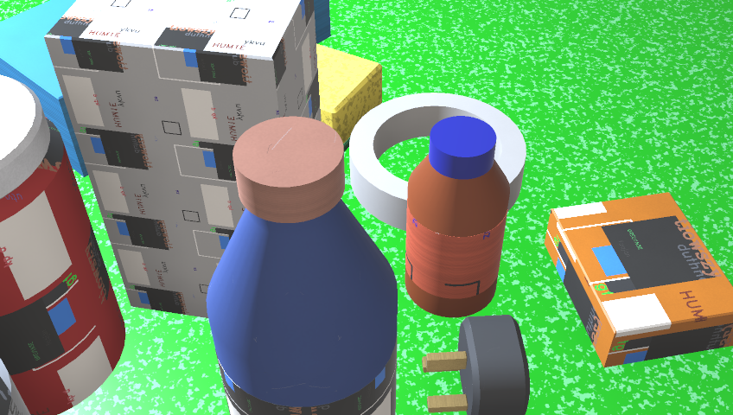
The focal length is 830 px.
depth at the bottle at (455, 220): 37.7 cm
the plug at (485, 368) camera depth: 35.4 cm
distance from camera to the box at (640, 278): 40.4 cm
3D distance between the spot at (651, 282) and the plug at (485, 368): 10.5 cm
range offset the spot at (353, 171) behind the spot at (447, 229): 10.1 cm
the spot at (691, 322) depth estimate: 38.7 cm
